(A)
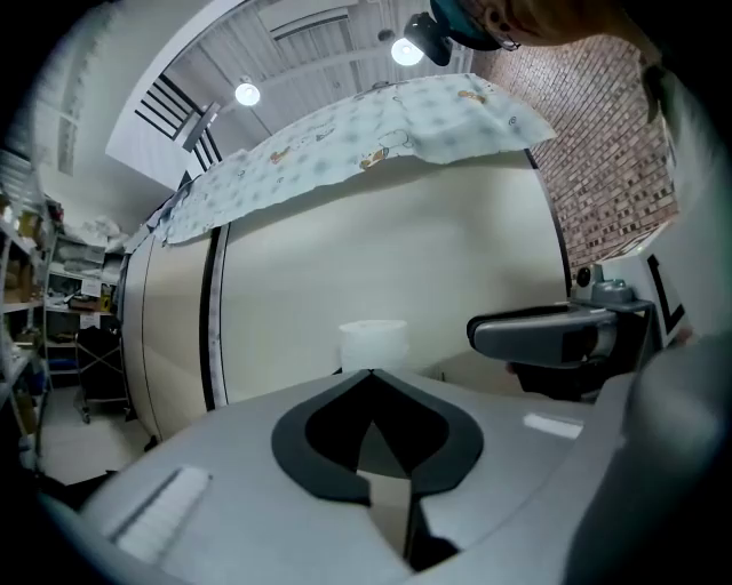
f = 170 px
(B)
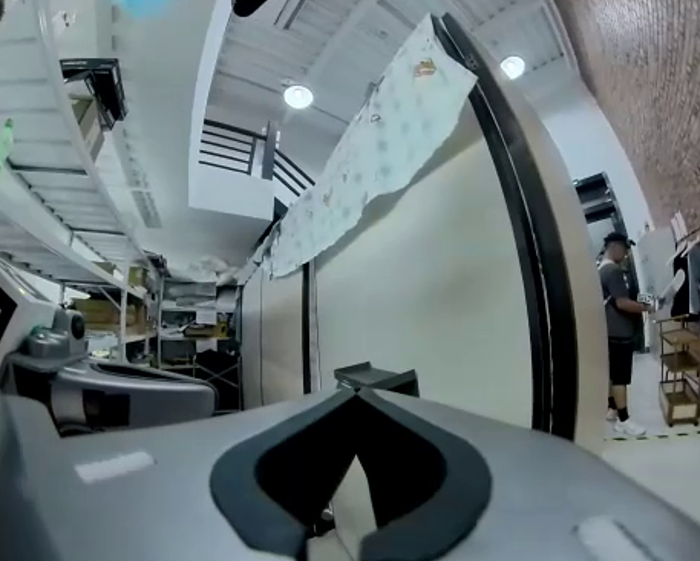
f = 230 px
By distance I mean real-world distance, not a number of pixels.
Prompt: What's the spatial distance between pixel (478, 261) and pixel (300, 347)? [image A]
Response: Close to 370mm.

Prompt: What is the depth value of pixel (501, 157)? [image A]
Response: That's 232mm.

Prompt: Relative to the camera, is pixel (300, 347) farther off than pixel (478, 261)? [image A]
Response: Yes

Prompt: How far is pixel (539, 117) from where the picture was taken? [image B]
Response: The camera is 230mm from pixel (539, 117).

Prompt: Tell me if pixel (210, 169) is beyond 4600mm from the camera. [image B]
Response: No

